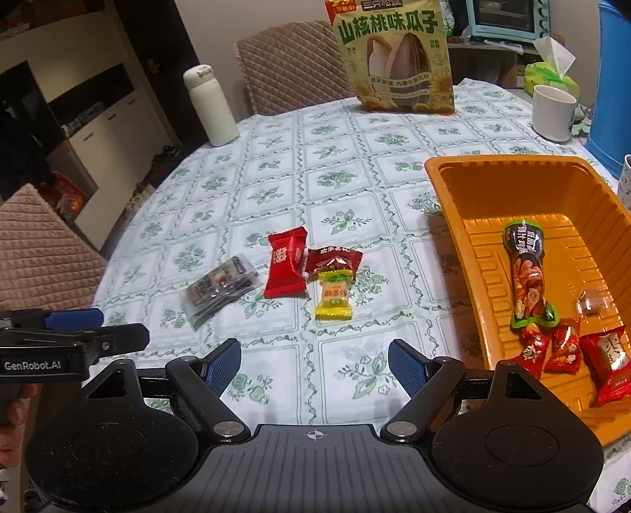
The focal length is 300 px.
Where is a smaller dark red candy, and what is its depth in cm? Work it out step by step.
Pixel: (333, 259)
Endpoints: (305, 261), (360, 263)
Size in the image = √((360 - 305)² + (263 - 261)²) = 55 px
Real size ≈ 5.2 cm
Depth = focal length × real size / size in the image = 300 × 5.2 / 55 = 28.4 cm
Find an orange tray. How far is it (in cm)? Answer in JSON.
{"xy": [465, 186], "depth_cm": 25.9}
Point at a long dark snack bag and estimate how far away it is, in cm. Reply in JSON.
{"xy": [527, 272], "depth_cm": 20.0}
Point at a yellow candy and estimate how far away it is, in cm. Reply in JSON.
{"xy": [333, 298], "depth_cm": 25.3}
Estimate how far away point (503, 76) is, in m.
0.846
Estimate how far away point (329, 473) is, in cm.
4.5
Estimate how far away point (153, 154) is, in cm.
248.0
